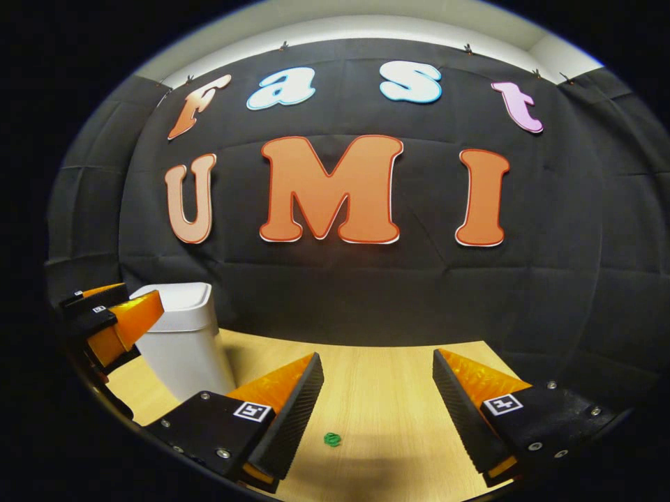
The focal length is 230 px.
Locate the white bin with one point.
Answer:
(183, 345)

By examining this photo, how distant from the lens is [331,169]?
610mm

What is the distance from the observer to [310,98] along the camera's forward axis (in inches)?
22.17

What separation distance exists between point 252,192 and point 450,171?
0.619 m

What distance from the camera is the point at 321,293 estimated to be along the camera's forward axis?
699 millimetres

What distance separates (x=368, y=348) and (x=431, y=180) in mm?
649

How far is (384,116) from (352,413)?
2.906 ft

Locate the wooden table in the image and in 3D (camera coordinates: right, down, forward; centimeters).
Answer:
(382, 397), at (9.6, 39.4, 41.5)

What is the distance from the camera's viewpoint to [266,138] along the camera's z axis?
62.0 cm

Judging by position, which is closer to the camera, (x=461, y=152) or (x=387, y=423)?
(x=387, y=423)

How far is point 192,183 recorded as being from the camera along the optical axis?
25.37 inches

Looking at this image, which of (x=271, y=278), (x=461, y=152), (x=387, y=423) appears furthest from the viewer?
(x=271, y=278)

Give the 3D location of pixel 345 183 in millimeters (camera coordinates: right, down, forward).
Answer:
(24, -221, 617)

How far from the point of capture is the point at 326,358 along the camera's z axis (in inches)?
25.10

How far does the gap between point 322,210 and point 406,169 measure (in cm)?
27.8

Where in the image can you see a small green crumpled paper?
(332, 439)

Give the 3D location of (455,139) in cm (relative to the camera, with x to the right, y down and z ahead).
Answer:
(35.2, -39.6, 53.5)

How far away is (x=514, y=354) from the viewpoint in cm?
65.9

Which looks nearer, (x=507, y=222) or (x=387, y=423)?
(x=387, y=423)

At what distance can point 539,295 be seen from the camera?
1.953 ft
